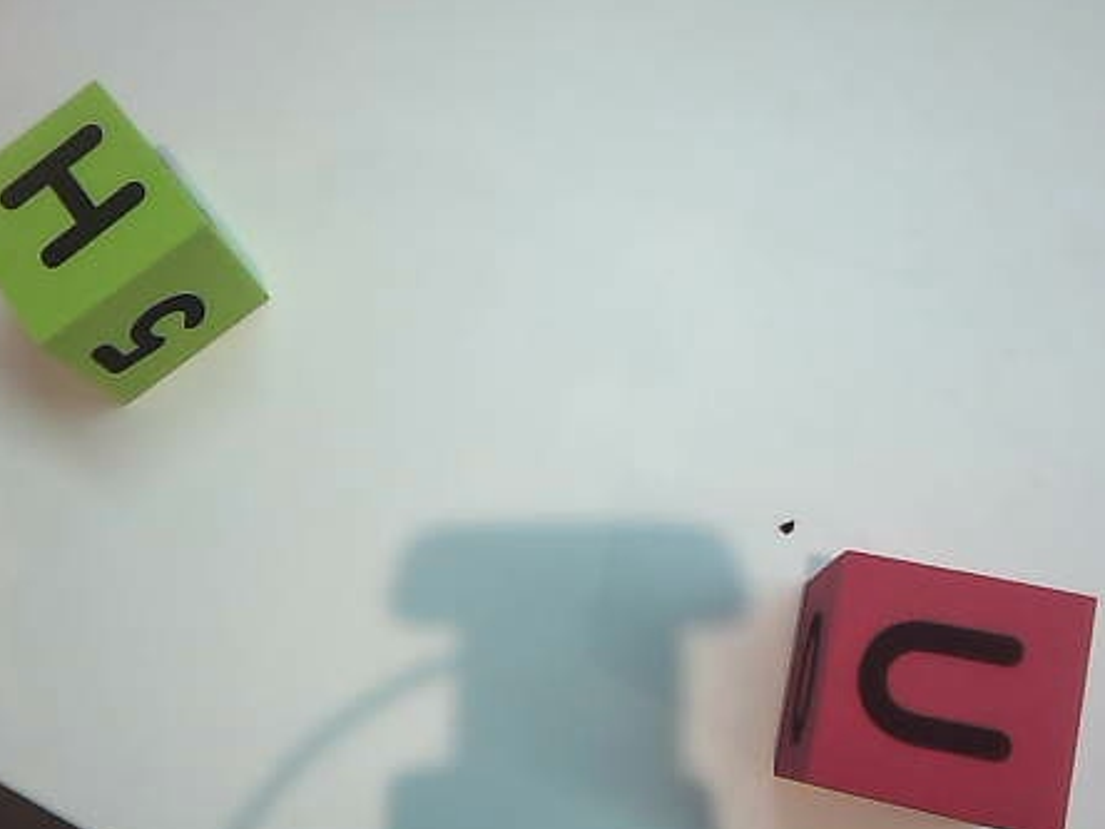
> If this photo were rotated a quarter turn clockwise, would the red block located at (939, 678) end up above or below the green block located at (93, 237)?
Below.
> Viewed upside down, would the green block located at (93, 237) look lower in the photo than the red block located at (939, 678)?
Yes.
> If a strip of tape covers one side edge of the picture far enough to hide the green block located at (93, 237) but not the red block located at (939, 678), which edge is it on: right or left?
Left.
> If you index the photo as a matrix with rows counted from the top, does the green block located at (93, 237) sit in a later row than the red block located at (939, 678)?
No.
